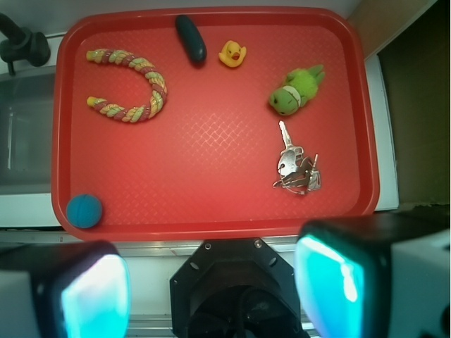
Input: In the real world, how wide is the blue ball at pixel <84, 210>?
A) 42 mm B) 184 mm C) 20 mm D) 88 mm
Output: A) 42 mm
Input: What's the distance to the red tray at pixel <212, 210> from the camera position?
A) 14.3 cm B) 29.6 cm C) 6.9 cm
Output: B) 29.6 cm
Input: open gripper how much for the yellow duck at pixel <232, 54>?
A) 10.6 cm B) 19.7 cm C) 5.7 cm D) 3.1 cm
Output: D) 3.1 cm
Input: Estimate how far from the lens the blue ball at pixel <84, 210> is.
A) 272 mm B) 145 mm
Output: A) 272 mm
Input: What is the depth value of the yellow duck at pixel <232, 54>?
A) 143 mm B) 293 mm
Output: B) 293 mm
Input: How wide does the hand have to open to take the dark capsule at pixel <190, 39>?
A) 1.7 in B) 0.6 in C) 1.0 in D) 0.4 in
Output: C) 1.0 in
